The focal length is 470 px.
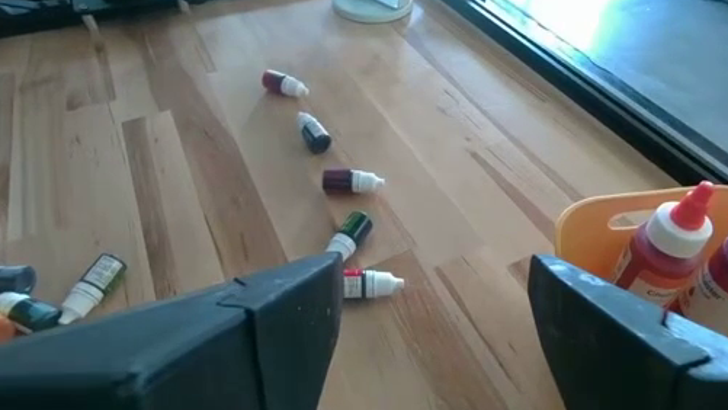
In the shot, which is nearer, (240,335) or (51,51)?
(240,335)

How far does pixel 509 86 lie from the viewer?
0.479 metres

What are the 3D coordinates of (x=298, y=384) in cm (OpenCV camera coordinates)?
(-1.0, 2.8, 7.6)

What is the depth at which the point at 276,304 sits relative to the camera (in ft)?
0.236

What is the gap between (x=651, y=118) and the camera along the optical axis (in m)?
0.412

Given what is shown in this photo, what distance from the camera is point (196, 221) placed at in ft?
1.198

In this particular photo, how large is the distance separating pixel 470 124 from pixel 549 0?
2.448m

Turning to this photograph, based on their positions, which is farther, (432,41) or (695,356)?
(432,41)

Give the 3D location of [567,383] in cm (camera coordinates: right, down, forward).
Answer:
(3.8, 3.3, 8.6)

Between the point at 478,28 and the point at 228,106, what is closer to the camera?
the point at 228,106

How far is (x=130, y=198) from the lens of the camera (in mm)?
383

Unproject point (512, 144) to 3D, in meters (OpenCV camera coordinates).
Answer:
(0.135, -0.055, 0.417)

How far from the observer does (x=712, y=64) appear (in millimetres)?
2015

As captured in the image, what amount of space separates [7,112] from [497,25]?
0.509 m

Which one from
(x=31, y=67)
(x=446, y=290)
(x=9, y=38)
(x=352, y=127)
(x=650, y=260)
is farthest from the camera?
(x=9, y=38)

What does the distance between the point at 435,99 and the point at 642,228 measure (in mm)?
263

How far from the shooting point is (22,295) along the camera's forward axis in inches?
12.15

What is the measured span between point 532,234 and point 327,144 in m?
0.185

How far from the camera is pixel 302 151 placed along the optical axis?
0.416m

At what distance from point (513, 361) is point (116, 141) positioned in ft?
1.226

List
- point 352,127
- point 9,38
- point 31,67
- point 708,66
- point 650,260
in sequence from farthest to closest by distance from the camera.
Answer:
1. point 708,66
2. point 9,38
3. point 31,67
4. point 352,127
5. point 650,260

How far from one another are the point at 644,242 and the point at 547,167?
0.165 m

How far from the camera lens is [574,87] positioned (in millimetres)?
456
